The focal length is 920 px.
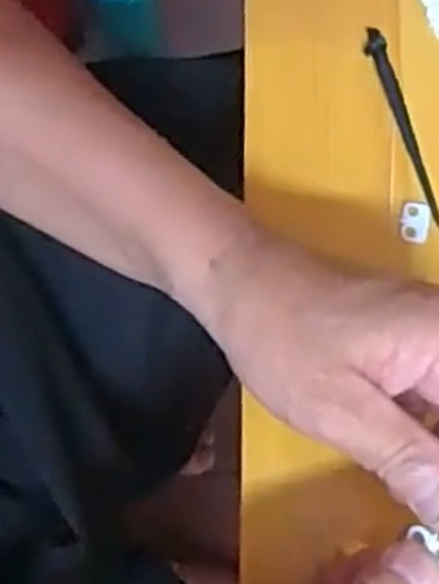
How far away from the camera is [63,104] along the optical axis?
35.8cm

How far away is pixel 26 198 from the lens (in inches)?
14.97

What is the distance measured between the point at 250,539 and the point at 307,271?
126 mm

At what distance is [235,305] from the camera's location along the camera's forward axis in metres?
0.325

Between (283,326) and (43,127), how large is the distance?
122mm

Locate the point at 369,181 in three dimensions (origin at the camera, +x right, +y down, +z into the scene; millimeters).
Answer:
(69, -51, 419)

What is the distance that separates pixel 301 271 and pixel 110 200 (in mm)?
78

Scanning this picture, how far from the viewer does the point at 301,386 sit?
1.028 ft

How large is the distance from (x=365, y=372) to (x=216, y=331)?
2.14 inches

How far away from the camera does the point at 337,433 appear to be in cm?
31.6

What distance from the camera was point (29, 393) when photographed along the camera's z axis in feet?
1.556

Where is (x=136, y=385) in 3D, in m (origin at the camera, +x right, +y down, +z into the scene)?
(-0.043, 0.048, 0.493)

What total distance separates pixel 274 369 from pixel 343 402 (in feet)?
0.085

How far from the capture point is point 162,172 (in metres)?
0.349

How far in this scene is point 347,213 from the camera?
41.6 cm

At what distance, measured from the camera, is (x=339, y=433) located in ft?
1.036

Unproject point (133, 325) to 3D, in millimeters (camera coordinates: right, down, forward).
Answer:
(-45, 17, 495)

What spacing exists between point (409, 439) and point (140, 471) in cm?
20.6
